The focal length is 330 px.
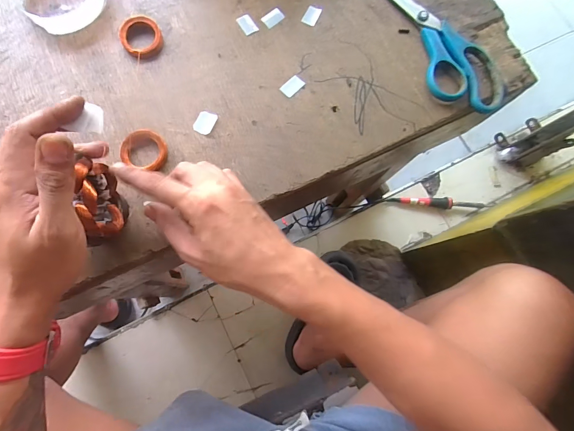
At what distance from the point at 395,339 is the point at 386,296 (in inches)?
22.88

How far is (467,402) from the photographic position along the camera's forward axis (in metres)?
0.259

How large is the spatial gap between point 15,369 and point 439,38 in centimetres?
50.2

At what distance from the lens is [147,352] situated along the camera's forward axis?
2.391 ft

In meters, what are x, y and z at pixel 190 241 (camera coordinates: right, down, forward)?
(-0.078, 0.021, 0.261)

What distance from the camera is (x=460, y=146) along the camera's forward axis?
1130mm

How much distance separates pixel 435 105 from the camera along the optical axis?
37.4cm

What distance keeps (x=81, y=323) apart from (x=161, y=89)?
0.561 m

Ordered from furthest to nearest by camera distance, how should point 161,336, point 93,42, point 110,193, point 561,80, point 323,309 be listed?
1. point 561,80
2. point 161,336
3. point 93,42
4. point 110,193
5. point 323,309

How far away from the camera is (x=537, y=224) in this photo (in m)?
0.451

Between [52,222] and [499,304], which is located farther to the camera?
[499,304]

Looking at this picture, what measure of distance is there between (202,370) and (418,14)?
2.485 feet

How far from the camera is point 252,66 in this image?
0.360 meters

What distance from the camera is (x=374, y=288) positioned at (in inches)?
32.96

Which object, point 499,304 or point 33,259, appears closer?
point 33,259

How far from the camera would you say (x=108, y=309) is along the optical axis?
0.805m

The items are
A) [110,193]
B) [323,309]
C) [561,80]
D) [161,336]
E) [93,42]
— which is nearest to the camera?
[323,309]

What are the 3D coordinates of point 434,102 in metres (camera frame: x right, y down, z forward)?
(0.159, -0.124, 0.375)

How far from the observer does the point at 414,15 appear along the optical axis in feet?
1.286

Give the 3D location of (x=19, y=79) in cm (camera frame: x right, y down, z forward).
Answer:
(-28.8, -14.6, 32.7)

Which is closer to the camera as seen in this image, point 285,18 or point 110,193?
point 110,193

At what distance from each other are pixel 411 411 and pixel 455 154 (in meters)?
1.009

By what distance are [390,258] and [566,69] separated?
1.106 metres
